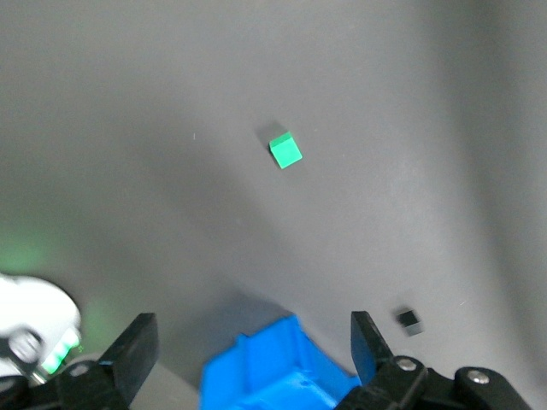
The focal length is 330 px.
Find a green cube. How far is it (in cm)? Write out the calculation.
Pixel: (284, 149)
Opposite edges: (278, 138), (292, 163)
Size in the image = √((292 − 278)² + (163 − 138)²) = 29 px
True size ≈ 4.3 cm
Depth = focal length × true size ÷ size in the image = 330 × 4.3 ÷ 29 = 48.9 cm
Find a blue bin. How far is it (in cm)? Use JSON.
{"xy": [274, 369], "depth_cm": 58.4}
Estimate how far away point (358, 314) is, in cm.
14.4
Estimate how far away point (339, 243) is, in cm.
61.2
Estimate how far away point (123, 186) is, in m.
0.522
